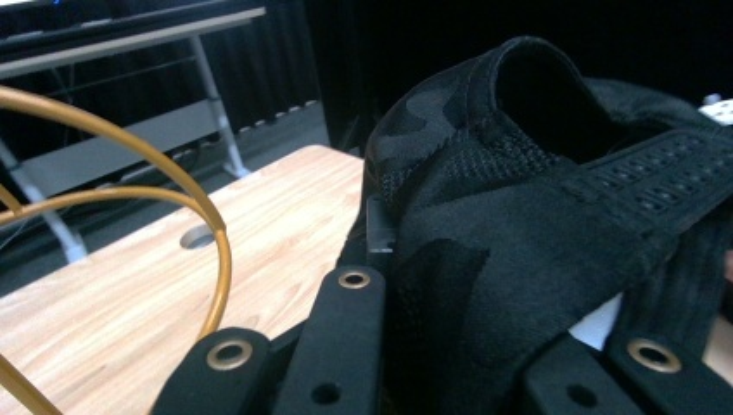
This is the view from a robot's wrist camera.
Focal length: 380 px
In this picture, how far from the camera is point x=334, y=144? Point x=334, y=144 sits about 1.665 m away.
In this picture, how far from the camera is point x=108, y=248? Point x=108, y=248 sits about 0.463 m away.
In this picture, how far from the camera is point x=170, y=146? Point x=170, y=146 sits about 1.685 m away.
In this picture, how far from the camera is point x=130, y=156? Point x=130, y=156 sits about 1.598 m away.
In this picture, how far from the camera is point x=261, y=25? Point x=261, y=25 sits about 2.178 m away.
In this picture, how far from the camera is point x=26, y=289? Point x=26, y=289 sits about 0.415 m away.
